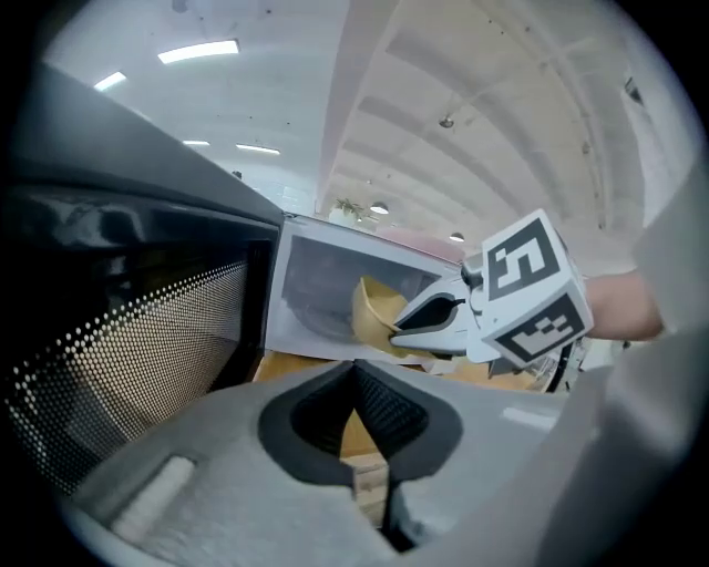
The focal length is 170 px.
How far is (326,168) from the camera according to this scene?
2.46 m

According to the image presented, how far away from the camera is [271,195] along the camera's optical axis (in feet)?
14.44

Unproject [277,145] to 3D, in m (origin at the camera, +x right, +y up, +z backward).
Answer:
(-1.997, 3.496, -3.483)

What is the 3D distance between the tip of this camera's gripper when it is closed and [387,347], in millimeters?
102

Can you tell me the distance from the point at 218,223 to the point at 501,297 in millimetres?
175

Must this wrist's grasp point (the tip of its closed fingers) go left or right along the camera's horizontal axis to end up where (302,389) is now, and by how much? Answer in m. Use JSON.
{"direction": "left", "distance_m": 0.030}

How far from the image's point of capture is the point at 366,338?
21.2 cm

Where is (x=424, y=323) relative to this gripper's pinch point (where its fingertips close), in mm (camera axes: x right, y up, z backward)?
(81, -4, -85)

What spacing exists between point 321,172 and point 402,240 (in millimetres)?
2967

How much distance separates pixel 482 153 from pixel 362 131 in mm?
2531

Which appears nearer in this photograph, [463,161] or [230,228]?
[230,228]

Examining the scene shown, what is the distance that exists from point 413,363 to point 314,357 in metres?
0.22

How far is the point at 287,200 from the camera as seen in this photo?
4.62 m

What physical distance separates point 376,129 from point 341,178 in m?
2.49

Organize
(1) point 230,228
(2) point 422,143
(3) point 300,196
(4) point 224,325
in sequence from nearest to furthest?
(1) point 230,228 → (4) point 224,325 → (2) point 422,143 → (3) point 300,196

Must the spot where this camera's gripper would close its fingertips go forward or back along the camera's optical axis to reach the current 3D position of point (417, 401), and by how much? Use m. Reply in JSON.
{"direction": "back", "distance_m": 0.056}

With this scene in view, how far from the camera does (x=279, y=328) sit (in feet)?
0.94

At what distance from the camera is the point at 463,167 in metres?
3.06

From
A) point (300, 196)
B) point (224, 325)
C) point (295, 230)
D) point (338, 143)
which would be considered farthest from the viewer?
point (300, 196)

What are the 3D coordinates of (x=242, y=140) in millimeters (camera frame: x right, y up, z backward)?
(-2941, 3654, -3144)

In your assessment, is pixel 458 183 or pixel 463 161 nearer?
pixel 463 161

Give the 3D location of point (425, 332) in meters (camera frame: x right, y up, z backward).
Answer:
(0.075, -0.057, -0.160)

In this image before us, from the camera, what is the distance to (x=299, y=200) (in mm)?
4752

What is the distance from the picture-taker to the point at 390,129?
264.1 centimetres

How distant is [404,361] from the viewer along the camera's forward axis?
0.34 meters

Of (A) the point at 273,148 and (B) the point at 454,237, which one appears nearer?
(A) the point at 273,148

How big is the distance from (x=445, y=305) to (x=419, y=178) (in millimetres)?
5178
